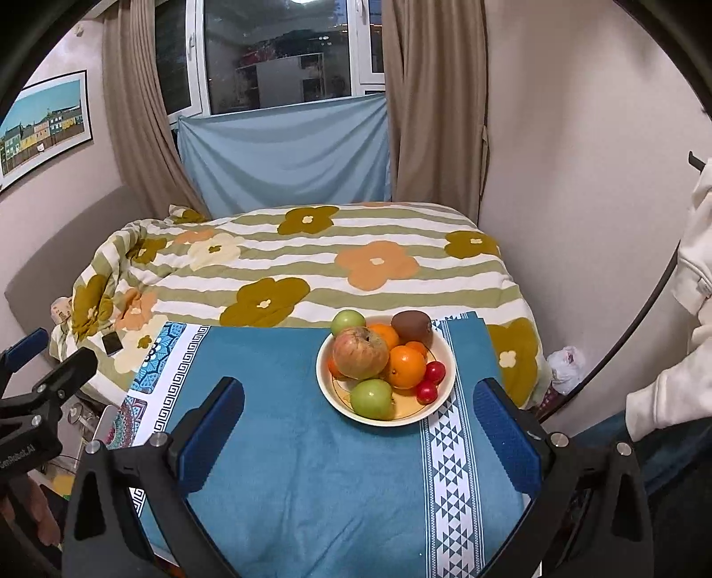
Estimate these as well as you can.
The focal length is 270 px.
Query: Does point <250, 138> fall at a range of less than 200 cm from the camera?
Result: yep
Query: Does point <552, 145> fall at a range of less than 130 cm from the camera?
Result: yep
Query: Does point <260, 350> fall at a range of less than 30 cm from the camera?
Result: nope
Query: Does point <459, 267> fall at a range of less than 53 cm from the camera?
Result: nope
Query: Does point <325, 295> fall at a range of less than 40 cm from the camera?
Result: nope
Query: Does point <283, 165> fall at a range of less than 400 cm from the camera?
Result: yep
